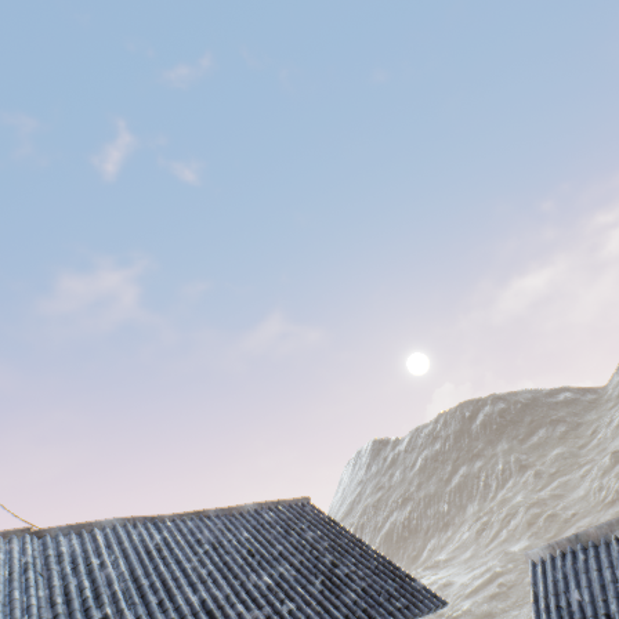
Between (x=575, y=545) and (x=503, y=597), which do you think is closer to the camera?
(x=575, y=545)

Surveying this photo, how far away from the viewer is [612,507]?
47739mm

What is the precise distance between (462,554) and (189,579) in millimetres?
69556

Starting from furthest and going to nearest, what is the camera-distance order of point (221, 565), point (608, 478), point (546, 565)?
point (608, 478), point (221, 565), point (546, 565)

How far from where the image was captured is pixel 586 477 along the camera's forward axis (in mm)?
60930

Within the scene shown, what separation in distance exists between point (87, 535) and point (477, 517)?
80.1 metres

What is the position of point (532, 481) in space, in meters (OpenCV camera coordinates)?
(38.07, 29.00, 71.16)

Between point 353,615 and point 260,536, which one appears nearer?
point 353,615

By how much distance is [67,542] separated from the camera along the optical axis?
8.46 m

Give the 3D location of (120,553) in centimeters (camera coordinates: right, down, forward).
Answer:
(-320, 426, 825)

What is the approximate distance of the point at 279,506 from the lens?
10.9 m

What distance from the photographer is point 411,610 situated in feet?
24.1

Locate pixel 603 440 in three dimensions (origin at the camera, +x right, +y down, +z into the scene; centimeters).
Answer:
(5007, 2212, 6996)

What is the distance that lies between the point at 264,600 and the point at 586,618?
15.6 feet

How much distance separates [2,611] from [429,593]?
6.51m

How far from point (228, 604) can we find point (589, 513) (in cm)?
5914

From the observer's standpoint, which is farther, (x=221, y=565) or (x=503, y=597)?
(x=503, y=597)

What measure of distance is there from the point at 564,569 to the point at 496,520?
228ft

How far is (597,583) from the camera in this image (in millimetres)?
5807

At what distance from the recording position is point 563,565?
6.44m

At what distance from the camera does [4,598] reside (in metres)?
6.75

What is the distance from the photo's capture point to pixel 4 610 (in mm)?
6530

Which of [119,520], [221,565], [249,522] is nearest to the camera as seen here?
[221,565]
